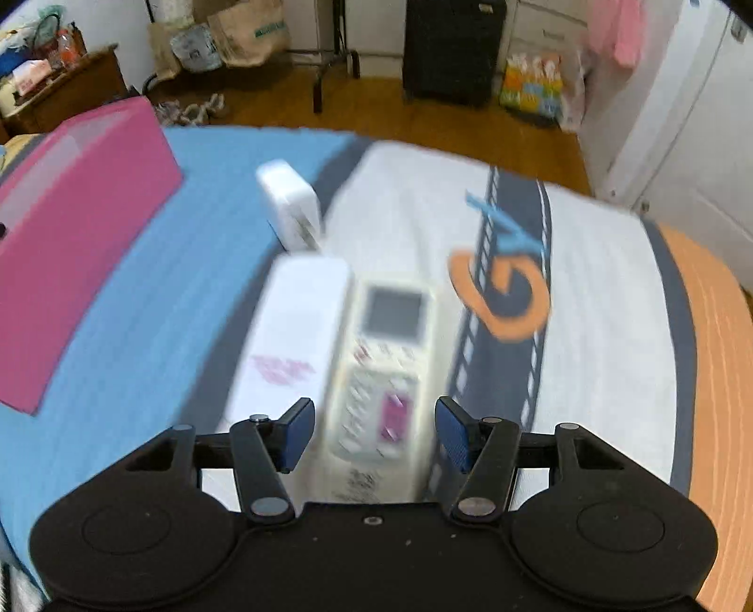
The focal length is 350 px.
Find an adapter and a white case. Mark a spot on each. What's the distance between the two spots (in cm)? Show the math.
Adapter: at (288, 207), depth ≈ 22.3 cm
White case: at (294, 339), depth ≈ 21.9 cm
Difference across the image ≈ 8.9 cm
Depth difference = 22.3 - 21.9 = 0.4 cm
Total distance = sqrt(difference across the image^2 + depth difference^2) = sqrt(8.9^2 + 0.4^2) = 8.9 cm
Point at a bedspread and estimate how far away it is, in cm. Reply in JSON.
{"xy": [602, 329], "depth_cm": 23.2}
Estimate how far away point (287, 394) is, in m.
0.201
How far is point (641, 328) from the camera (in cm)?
23.3
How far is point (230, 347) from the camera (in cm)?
22.3
